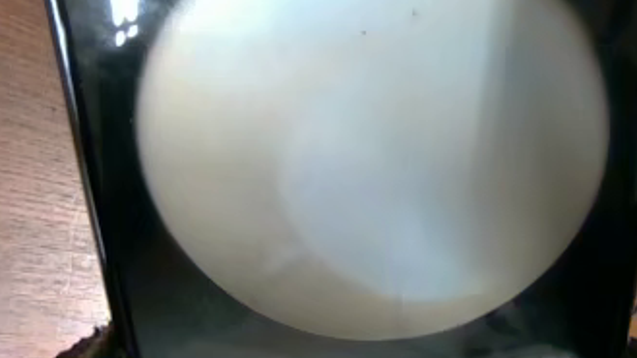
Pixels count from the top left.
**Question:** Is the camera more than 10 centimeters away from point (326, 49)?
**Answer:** no

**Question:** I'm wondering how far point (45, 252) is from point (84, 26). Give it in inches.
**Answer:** That's roughly 8.1 inches.

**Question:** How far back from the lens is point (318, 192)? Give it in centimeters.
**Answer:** Maybe 7.8 centimeters.

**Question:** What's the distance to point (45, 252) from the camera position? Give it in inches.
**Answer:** Estimated at 10.1 inches.

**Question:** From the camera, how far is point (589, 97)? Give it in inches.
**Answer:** That's 2.8 inches.

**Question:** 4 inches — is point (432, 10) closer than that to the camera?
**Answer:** yes

